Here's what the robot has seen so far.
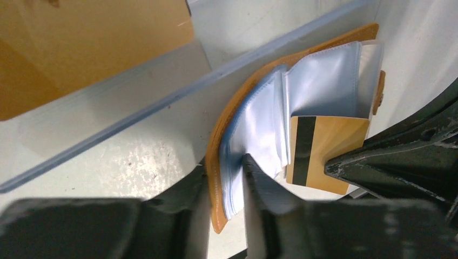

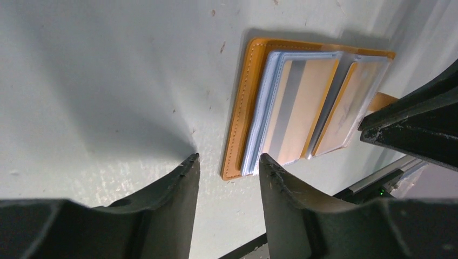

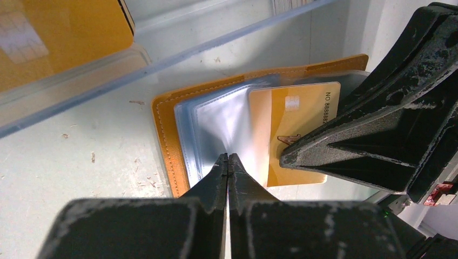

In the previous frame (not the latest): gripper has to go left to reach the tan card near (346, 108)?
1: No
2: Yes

1

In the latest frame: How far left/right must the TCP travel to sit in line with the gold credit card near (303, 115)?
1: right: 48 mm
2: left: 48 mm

1

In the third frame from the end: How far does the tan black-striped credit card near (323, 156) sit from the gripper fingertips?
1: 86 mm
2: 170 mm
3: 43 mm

1

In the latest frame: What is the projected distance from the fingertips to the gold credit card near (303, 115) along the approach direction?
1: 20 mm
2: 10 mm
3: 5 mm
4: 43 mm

1

